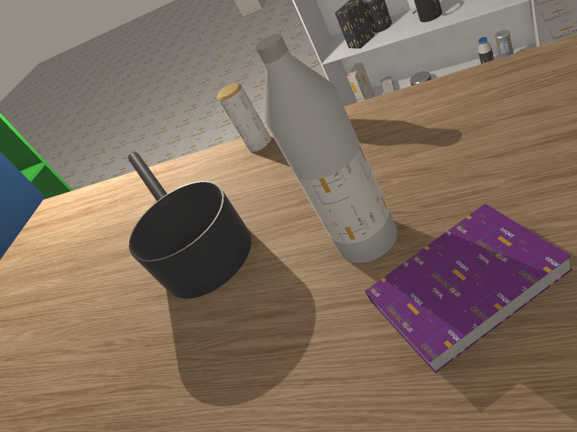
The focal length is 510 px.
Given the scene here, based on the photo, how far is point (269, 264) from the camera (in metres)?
0.761

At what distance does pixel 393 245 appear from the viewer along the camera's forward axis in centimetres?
68.0

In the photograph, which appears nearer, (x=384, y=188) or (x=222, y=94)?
(x=384, y=188)

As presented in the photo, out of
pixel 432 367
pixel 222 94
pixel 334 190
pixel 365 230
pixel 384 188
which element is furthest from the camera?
pixel 222 94

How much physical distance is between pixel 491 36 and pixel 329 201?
5.665 ft

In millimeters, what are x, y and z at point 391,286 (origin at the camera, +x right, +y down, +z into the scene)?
(123, 84, 603)

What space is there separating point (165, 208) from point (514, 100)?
58.6 cm

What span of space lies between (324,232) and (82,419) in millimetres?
430

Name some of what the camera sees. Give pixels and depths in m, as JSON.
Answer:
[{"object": "can", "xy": [244, 117], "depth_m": 0.959}, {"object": "book", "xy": [467, 284], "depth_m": 0.559}, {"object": "bottle", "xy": [324, 154], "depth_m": 0.566}, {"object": "pot", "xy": [183, 227], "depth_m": 0.886}]

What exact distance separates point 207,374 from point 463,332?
0.331 meters

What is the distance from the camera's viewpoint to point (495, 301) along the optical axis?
1.739 feet

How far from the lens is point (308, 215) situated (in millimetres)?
803

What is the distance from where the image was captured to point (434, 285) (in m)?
0.577

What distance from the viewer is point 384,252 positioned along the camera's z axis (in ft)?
2.212

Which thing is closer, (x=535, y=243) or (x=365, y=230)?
(x=535, y=243)

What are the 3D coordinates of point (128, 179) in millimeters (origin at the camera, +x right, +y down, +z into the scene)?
(-374, -85, 1185)

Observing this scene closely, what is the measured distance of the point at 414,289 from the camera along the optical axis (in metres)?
0.585

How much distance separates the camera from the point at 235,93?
93.3 cm
